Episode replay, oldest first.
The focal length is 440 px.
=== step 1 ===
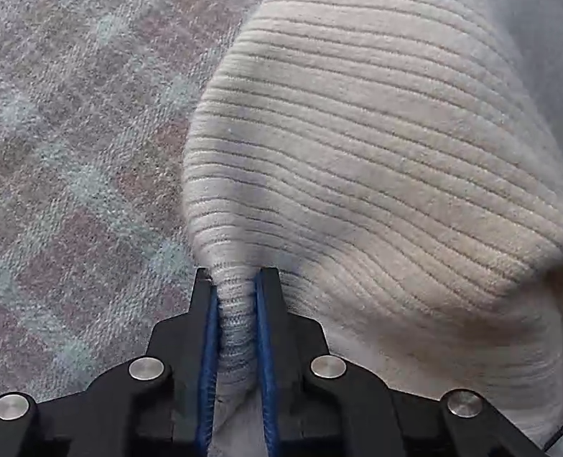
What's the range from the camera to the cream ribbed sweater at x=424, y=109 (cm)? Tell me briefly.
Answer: 10.0 centimeters.
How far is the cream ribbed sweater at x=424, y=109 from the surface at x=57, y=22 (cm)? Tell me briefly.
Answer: Looks like 14.8 centimeters.
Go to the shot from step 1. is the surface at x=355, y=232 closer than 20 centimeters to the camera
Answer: Yes
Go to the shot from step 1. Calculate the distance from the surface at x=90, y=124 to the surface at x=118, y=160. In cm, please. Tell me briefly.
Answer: Close to 1.8 centimeters.
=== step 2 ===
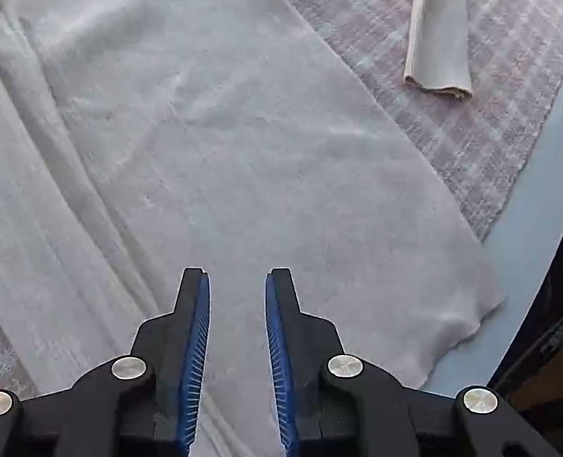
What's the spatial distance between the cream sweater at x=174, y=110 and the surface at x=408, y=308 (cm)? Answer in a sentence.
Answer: My estimate is 17.5 centimeters.
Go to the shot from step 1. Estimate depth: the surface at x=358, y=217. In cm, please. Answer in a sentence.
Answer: It's roughly 11.3 centimeters from the lens.
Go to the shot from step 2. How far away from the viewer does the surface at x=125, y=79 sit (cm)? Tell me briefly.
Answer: Around 23.2 centimeters.
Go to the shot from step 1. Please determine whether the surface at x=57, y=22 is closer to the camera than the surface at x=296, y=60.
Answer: No
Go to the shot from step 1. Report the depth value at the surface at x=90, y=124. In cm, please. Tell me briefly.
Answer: Roughly 15.1 centimeters.
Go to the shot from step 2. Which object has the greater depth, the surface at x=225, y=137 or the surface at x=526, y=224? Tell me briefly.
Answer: Farther: the surface at x=526, y=224
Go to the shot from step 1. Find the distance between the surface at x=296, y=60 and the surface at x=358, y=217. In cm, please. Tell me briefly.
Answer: approx 4.4 centimeters
